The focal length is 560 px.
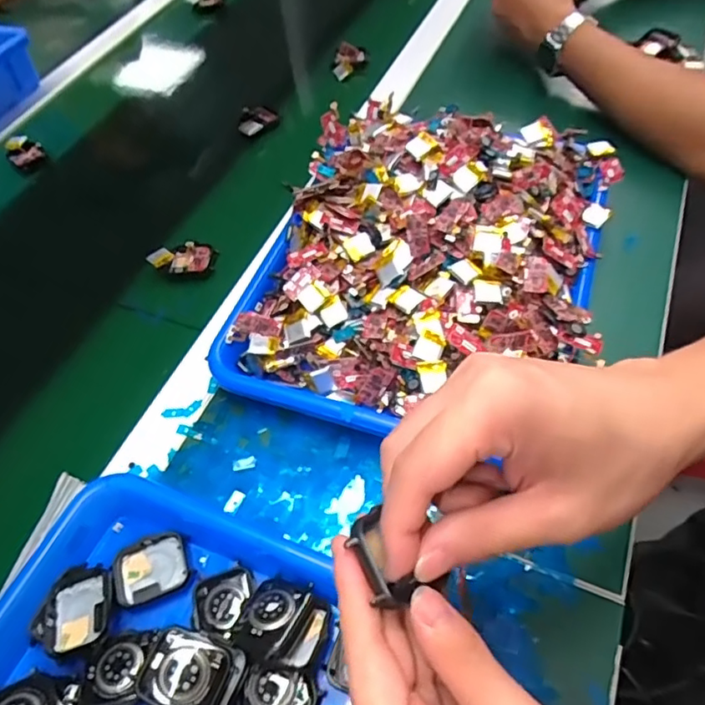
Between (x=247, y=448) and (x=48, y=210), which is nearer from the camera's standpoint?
(x=247, y=448)

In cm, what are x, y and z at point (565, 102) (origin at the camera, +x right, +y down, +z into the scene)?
(24.1, -28.4, 63.2)

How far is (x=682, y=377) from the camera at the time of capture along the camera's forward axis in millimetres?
240

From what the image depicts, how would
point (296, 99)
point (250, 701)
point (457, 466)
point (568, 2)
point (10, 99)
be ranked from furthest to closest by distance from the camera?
point (296, 99) → point (10, 99) → point (568, 2) → point (250, 701) → point (457, 466)

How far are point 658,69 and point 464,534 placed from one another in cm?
50.0

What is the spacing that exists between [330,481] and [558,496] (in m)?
0.197

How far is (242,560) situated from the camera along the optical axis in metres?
0.339

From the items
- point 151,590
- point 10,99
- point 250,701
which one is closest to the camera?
point 250,701

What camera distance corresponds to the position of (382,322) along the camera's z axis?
15.77 inches

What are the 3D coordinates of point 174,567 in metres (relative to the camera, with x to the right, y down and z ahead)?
(-0.109, 0.132, 0.342)

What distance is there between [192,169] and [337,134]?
864 millimetres

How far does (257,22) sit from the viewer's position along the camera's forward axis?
1.189 meters

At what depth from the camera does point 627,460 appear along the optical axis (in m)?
0.199

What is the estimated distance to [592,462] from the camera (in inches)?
7.73

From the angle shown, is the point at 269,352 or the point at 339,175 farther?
the point at 339,175

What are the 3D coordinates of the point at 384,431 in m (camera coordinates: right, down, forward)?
(0.021, 0.051, 0.362)

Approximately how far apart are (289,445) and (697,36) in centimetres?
86.0

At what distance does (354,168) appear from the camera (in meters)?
0.449

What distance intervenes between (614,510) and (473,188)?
0.961ft

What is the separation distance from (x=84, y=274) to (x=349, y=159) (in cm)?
95.5

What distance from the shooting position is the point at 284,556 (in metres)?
0.325

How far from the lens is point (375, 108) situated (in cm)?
54.0

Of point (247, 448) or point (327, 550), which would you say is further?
point (247, 448)
